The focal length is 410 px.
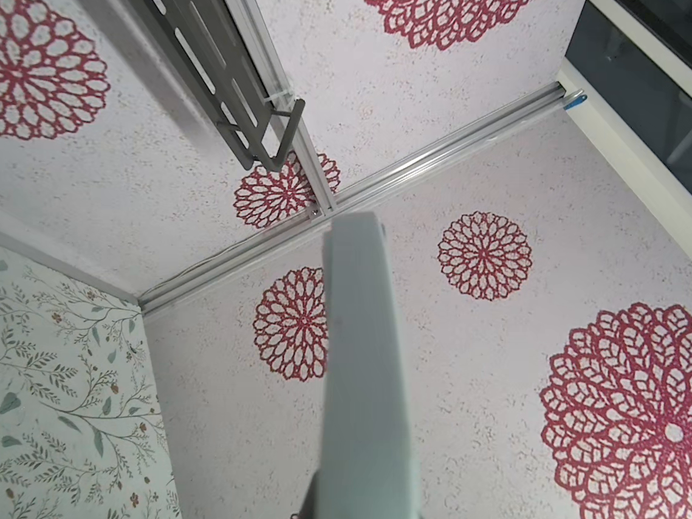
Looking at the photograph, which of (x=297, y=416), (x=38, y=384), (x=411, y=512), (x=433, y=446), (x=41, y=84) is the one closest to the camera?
(x=411, y=512)

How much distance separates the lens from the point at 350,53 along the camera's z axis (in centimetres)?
58.0

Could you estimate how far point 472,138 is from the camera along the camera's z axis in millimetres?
831

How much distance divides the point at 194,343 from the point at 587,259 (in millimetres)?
761

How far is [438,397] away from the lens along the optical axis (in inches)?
27.45

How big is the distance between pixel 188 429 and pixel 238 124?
552 millimetres

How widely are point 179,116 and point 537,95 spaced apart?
2.274ft

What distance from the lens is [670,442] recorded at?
23.84 inches

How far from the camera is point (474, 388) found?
2.264 feet

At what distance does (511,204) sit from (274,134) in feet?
1.56

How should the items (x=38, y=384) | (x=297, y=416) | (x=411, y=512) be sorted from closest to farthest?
1. (x=411, y=512)
2. (x=38, y=384)
3. (x=297, y=416)

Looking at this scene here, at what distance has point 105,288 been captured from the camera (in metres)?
0.73

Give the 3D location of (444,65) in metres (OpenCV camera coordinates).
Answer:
(0.162, -0.300, 0.669)

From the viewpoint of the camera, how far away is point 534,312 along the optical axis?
711 mm

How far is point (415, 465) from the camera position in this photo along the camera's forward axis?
0.06 meters

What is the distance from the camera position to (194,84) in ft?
1.37

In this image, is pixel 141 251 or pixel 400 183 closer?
pixel 141 251

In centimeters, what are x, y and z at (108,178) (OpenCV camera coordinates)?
(-34.0, -10.9, 59.8)

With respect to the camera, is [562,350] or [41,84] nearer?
[41,84]

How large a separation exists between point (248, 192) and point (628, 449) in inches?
28.86

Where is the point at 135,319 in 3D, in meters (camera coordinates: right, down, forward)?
(-0.383, 0.102, 0.759)

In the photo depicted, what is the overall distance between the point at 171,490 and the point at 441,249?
23.45 inches
